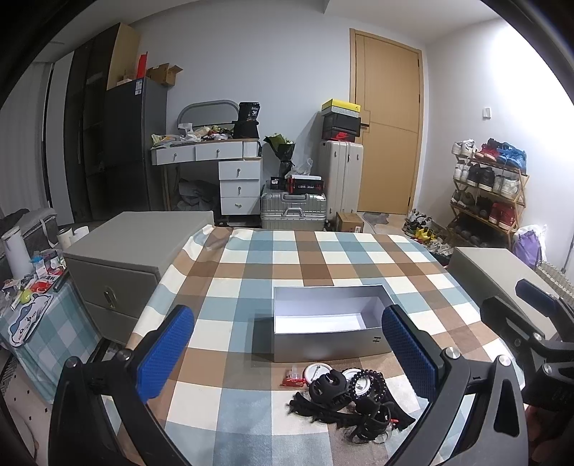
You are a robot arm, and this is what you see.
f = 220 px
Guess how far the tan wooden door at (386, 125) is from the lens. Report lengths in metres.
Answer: 1.937 m
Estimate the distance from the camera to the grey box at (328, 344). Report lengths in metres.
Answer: 0.265 m
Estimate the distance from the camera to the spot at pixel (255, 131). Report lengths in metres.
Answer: 1.616 m
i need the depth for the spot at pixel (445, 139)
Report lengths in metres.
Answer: 1.653 m
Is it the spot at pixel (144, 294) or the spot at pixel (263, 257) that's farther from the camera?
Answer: the spot at pixel (263, 257)
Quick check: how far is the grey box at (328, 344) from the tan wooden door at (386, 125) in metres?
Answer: 2.396 m
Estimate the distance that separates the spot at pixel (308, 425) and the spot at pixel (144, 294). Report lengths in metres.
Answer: 0.426 m
